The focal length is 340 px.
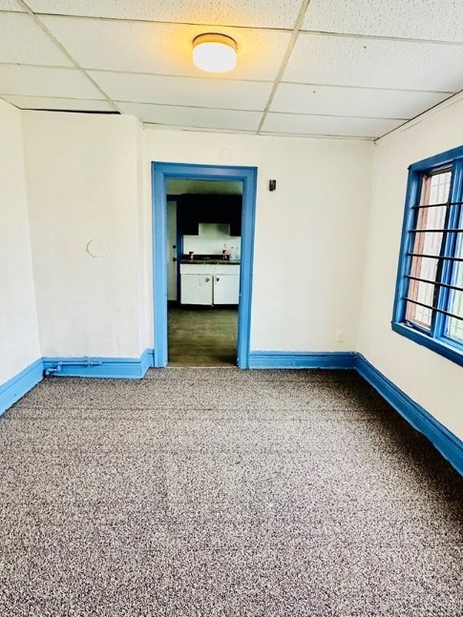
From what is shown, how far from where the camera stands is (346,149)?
133 inches

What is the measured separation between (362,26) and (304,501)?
7.94 ft

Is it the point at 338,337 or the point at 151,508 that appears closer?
the point at 151,508

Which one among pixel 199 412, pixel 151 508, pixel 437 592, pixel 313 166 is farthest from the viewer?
pixel 313 166

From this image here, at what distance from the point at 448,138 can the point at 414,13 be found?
1.17m

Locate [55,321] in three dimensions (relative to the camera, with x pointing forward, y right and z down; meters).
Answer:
(3.35, -1.69, 0.13)

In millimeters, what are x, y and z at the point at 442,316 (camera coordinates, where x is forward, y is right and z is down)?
(2450, 1557, 55)

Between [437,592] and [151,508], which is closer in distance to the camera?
[437,592]

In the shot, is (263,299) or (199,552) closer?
(199,552)

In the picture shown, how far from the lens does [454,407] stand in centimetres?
223

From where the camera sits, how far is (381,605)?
1.35 meters

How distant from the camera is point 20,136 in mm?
2968

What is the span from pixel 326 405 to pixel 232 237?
4.90 meters

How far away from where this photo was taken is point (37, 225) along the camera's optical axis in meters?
3.15

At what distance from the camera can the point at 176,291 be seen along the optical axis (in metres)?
6.95

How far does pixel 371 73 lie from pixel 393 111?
2.30 feet

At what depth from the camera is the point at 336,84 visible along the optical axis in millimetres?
2135

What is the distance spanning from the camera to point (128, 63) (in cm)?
199

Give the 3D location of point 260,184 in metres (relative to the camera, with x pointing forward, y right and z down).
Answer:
(3.42, 0.30, -1.26)

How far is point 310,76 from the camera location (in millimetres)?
2048

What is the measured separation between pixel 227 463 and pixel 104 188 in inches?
100

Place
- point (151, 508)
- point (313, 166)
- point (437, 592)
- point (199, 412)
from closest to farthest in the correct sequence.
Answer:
point (437, 592) → point (151, 508) → point (199, 412) → point (313, 166)

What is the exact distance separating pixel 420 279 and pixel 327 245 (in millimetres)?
1183
